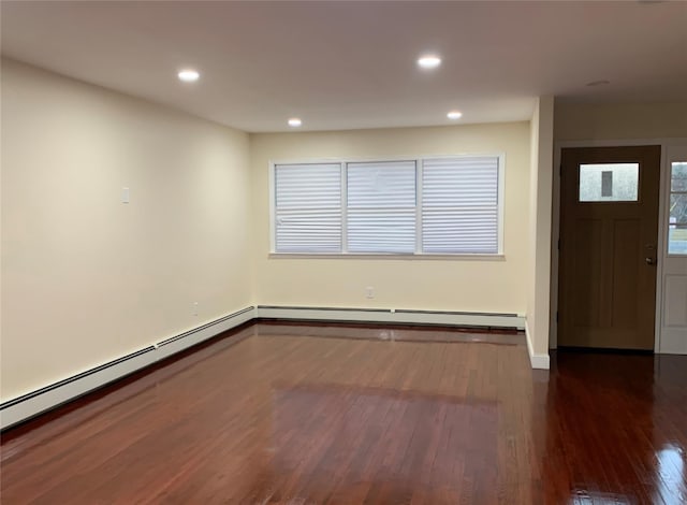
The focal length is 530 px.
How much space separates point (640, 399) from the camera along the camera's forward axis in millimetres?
3979

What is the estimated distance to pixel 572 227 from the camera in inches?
211

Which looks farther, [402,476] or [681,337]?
[681,337]

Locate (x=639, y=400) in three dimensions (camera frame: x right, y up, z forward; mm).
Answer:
(2196, -1096, 3955)

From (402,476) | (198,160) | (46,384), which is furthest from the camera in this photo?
(198,160)

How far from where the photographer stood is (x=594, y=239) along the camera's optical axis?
5.34 meters

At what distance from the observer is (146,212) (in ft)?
16.0

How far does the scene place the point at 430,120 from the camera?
5984 millimetres

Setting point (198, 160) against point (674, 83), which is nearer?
point (674, 83)

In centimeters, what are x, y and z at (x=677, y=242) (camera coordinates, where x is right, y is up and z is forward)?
(327, 10, 521)

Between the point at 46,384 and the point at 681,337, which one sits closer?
the point at 46,384

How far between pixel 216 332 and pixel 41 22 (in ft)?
12.7

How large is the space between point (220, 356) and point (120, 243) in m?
1.50

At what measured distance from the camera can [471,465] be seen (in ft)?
9.63

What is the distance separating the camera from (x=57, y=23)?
9.27 ft

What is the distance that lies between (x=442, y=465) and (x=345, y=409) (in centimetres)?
100

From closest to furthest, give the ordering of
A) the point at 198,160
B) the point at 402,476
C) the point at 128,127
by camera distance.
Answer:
the point at 402,476 < the point at 128,127 < the point at 198,160

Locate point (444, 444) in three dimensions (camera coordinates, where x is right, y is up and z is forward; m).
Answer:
(0.61, -1.15, 3.21)

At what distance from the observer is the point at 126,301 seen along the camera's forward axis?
460cm

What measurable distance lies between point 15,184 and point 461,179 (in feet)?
15.2

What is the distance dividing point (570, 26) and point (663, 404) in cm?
275

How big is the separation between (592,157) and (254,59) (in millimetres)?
3547

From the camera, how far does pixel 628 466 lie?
2.91 m
